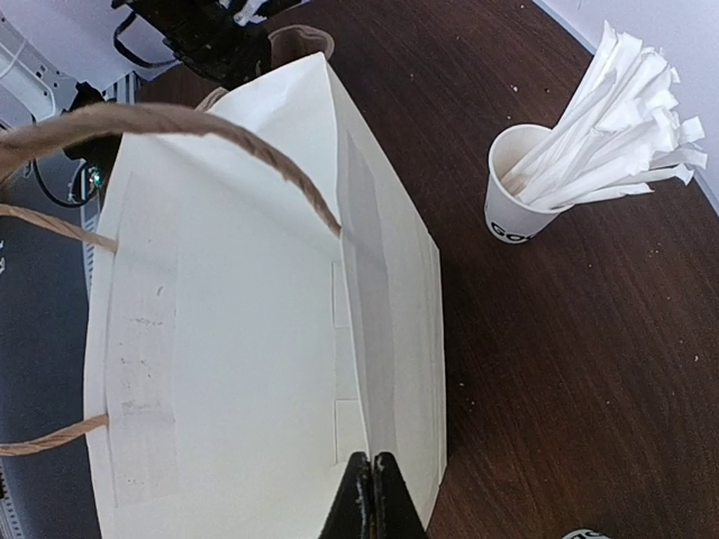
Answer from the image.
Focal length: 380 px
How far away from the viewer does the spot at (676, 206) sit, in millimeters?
about 373 mm
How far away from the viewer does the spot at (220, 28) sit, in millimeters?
about 281 mm
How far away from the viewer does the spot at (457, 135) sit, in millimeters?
about 436 mm
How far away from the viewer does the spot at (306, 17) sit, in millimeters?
about 545 mm
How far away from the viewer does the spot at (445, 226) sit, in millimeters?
about 404 mm
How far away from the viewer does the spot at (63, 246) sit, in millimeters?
about 472 mm
